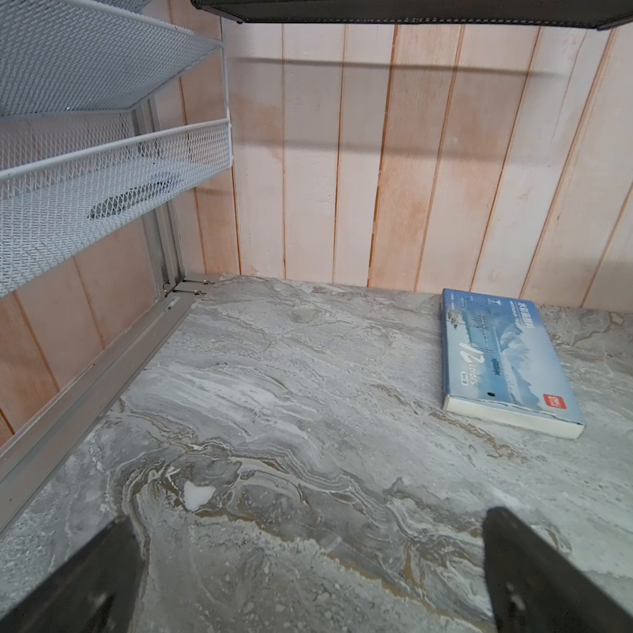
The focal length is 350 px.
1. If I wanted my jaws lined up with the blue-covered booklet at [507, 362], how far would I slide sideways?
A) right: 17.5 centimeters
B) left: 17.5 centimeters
A
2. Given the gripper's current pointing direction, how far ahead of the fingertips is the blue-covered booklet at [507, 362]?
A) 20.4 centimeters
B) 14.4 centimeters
A
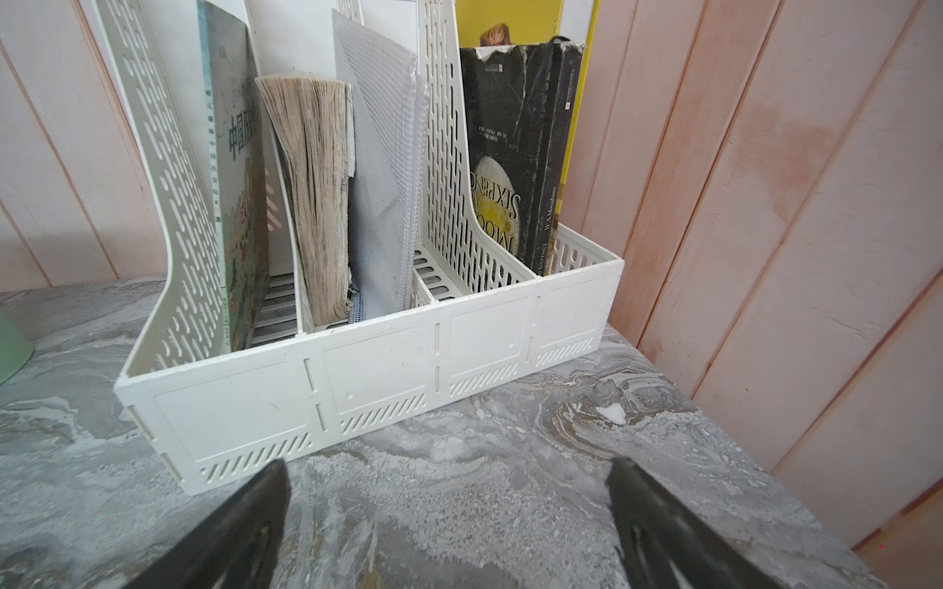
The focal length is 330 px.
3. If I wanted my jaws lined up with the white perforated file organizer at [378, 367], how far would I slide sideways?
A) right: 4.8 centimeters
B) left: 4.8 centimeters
B
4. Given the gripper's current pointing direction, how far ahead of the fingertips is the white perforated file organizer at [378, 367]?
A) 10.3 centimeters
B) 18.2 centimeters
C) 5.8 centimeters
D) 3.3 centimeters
A
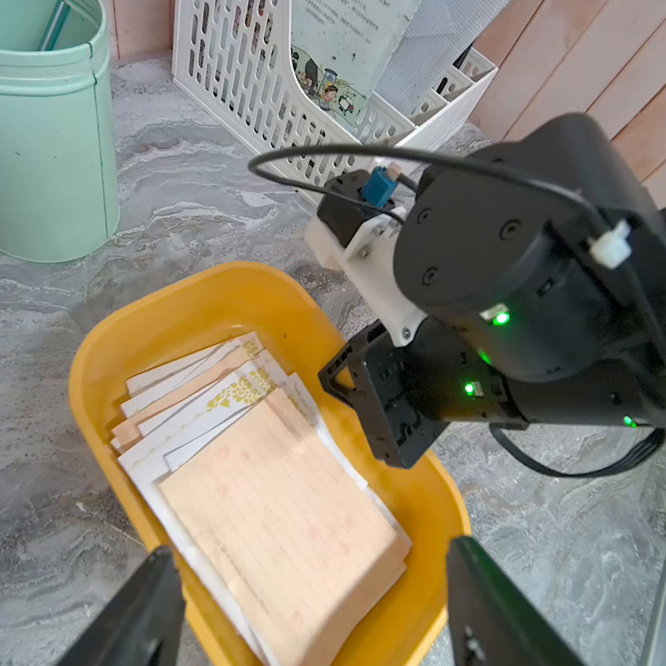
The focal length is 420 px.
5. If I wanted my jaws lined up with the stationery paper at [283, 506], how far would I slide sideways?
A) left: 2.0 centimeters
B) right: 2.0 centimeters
A
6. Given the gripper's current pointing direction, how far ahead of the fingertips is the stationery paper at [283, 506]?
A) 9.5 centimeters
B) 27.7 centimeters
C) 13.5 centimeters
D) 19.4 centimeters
C
